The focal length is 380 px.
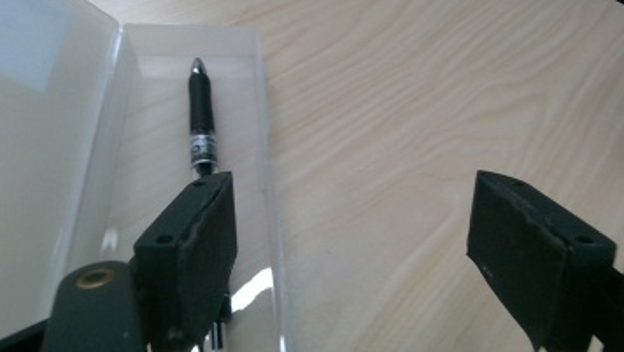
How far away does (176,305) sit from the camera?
0.227 ft

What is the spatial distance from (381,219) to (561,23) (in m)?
0.255

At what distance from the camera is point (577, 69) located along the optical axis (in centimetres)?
26.9

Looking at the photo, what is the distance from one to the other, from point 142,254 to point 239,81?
0.162m

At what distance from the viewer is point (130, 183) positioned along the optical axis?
171 mm

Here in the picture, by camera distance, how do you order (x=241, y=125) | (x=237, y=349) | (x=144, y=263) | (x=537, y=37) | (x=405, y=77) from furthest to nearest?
(x=537, y=37), (x=405, y=77), (x=241, y=125), (x=237, y=349), (x=144, y=263)

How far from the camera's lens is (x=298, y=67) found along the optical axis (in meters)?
0.228

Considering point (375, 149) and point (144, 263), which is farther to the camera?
point (375, 149)

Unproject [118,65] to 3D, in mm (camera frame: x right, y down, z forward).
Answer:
(-99, -56, 193)

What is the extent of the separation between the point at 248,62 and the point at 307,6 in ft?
0.247

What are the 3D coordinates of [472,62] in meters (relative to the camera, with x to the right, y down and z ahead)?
(0.109, -0.077, 0.256)

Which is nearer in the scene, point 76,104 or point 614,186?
point 76,104

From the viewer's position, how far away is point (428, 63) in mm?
248

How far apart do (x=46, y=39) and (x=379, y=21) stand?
0.653 ft

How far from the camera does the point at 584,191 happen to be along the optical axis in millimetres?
204

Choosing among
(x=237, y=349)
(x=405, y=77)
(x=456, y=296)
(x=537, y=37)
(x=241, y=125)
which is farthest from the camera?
(x=537, y=37)

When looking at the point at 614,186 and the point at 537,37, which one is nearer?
the point at 614,186

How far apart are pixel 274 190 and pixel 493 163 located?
0.396ft

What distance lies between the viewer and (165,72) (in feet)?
0.693

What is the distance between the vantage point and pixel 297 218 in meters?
0.172

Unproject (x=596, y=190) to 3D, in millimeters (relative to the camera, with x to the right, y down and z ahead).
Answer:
(156, 8, 206)

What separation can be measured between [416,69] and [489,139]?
6.5cm

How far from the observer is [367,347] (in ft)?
0.476
